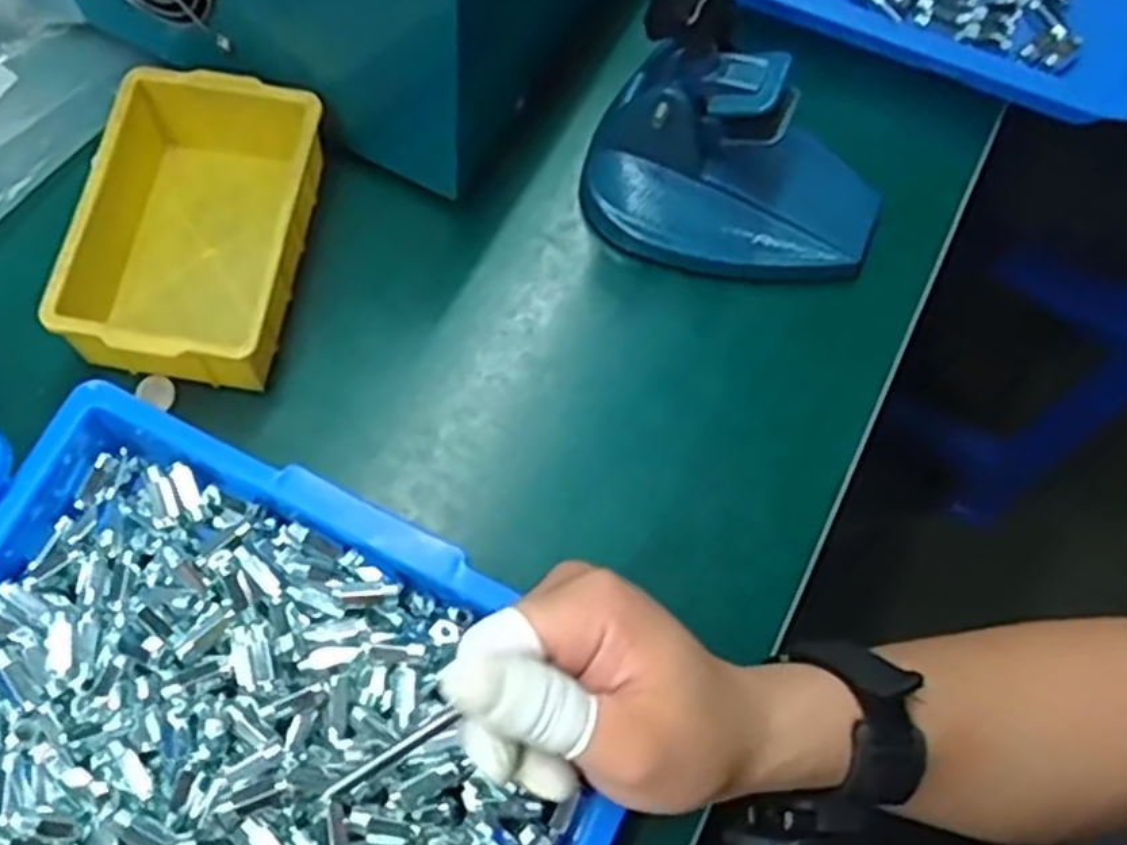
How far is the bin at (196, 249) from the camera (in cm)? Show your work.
Opposite edges: (227, 73), (145, 373)
Actual size ≈ 15.2 cm
Size in the image = √((227 - 145)² + (373 - 73)²) = 311 px
Focal length ≈ 920 px
Depth = focal length × actual size / size in the image = 920 × 15.2 / 311 = 45.0 cm
